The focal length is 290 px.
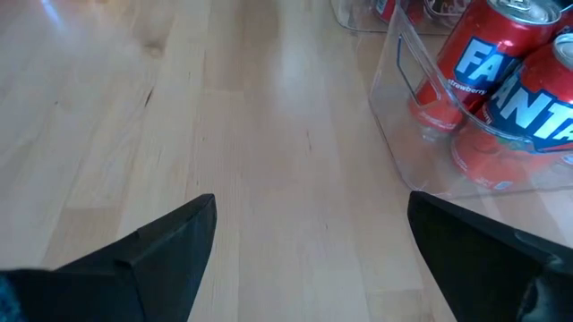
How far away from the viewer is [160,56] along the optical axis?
34.1cm

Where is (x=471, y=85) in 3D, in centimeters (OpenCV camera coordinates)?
(15.9, -6.6, 24.9)

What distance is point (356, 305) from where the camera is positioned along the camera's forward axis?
0.210 meters

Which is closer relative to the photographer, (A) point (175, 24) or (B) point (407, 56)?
(B) point (407, 56)

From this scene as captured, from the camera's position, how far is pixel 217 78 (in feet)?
1.077

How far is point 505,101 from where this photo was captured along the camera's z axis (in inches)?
8.58

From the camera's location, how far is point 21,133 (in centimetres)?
26.7

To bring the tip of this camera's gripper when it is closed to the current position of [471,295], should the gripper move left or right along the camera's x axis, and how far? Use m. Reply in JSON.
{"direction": "right", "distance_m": 0.039}

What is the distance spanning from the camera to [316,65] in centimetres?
35.5

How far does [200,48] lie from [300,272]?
0.284 metres

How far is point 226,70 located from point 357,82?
0.154 m

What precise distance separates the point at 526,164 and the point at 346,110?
0.540 ft

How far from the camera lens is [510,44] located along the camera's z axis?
0.709 ft

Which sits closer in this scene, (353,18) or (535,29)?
(535,29)

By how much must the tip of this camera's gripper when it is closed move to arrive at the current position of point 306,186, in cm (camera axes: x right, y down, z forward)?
(0.7, 0.3, 15.2)

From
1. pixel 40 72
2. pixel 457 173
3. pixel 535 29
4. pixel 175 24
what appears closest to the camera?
pixel 535 29

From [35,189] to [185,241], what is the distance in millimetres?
239

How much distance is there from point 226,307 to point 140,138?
0.173 meters

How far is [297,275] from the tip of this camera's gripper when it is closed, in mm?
127

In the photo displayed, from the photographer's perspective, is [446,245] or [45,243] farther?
[45,243]

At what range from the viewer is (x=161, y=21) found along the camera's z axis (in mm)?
379

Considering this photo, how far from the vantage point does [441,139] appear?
0.998 feet

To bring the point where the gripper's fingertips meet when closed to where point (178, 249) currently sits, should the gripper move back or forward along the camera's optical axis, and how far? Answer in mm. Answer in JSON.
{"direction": "back", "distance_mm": 33}

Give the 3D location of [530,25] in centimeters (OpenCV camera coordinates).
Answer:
(17.5, -9.8, 20.8)

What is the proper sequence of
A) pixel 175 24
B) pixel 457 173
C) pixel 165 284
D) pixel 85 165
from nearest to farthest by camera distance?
pixel 165 284 < pixel 85 165 < pixel 457 173 < pixel 175 24

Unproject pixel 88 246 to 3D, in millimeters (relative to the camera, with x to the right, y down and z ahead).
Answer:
(-148, 63, 216)

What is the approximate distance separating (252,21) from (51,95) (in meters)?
0.252
